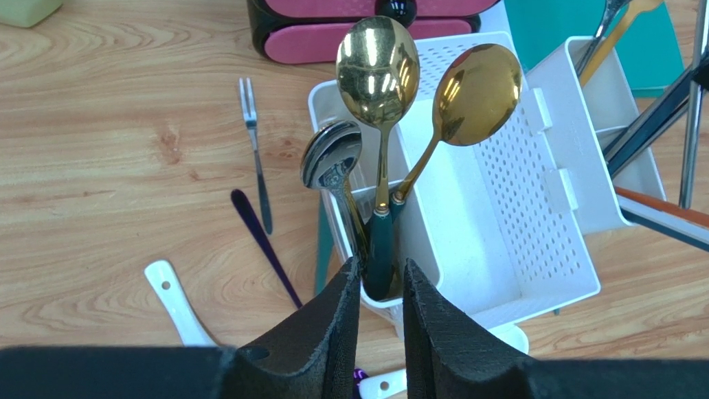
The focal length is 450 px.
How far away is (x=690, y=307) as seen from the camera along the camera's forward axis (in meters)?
0.412

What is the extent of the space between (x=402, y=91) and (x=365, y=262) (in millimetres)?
104

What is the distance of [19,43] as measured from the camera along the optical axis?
1.193 ft

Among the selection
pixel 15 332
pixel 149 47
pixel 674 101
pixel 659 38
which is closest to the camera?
pixel 674 101

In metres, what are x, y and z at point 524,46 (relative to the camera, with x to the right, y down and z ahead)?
(0.169, -0.152, 0.434)

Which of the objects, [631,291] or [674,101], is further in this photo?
[631,291]

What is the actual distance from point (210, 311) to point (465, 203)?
22.8 centimetres

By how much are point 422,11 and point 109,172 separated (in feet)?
0.888

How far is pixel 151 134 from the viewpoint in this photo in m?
0.363

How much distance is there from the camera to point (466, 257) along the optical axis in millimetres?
380

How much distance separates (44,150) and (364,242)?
0.852ft

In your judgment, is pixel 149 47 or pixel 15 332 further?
pixel 149 47

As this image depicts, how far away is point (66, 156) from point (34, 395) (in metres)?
0.372

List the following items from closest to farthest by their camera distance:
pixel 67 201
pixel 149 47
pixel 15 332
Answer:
pixel 15 332 < pixel 67 201 < pixel 149 47

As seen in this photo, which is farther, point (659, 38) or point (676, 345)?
point (659, 38)

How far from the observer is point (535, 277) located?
1.159ft

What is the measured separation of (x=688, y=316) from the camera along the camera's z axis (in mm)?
409

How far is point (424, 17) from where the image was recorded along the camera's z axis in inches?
14.32

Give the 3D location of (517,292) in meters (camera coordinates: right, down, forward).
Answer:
(0.143, 0.081, 0.379)

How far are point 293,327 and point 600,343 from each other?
392mm

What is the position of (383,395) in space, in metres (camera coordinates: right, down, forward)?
(0.022, 0.149, 0.331)

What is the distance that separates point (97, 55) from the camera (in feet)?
1.221

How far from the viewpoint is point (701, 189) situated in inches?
17.81
